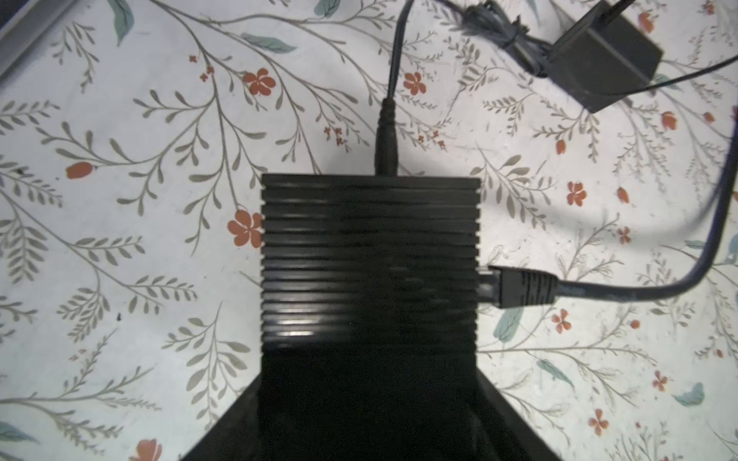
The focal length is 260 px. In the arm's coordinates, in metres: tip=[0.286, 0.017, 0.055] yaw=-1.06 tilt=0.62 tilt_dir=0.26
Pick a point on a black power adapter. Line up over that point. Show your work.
Black power adapter: at (603, 58)
Where the gripper would land: (351, 343)
Offset right in the picture ≈ 0.144 m
Offset up in the picture ≈ 0.151 m
Picture right, in the arm's axes = (cos(yaw), sin(yaw)) = (cos(-1.06), sin(-1.06)) = (0.489, -0.872)
Picture up, in the arm's axes = (-sin(yaw), cos(yaw)) = (0.872, 0.489)
Move = offset right × picture right + offset up × picture up = 0.144 × (0.489, -0.872) + 0.151 × (0.872, 0.489) = (0.202, -0.052) m
New position = tip + move = (0.286, 0.017) + (0.202, -0.052) = (0.488, -0.035) m
Length of the move = √(0.202² + (-0.052)²) = 0.209 m
Lined up before moving (within 0.02 m)? 0.209 ≥ 0.02, so no
